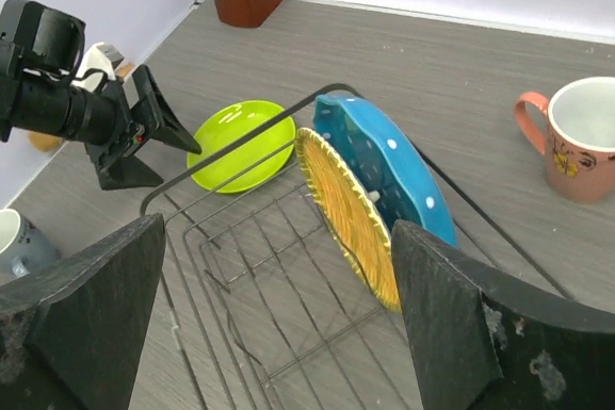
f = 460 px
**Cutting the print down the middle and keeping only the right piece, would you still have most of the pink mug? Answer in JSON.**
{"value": "yes"}

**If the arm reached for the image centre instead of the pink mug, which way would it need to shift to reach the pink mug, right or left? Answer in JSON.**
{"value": "right"}

